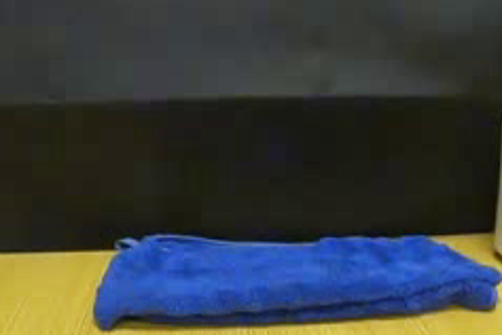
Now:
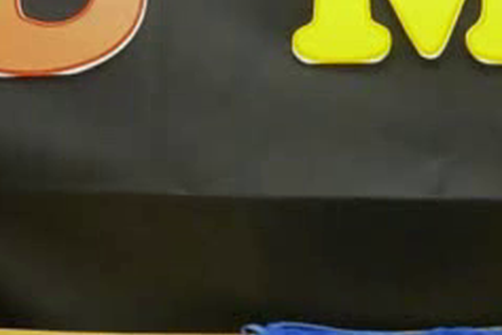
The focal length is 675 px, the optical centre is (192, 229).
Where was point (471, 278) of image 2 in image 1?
[364, 185]
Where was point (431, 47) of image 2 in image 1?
out of view
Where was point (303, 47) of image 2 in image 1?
out of view
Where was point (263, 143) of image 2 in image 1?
[129, 47]
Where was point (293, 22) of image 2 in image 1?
out of view
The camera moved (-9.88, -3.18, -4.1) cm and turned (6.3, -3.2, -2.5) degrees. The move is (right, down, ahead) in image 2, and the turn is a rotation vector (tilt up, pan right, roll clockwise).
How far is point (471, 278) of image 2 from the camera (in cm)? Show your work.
Match in image 1: (364, 185)
Lens distortion: too large to triangulate
Estimated depth ~ 72.6 cm
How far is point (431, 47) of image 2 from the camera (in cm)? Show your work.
Match in image 1: out of view, so can't triangulate
Estimated depth ~ 70.4 cm
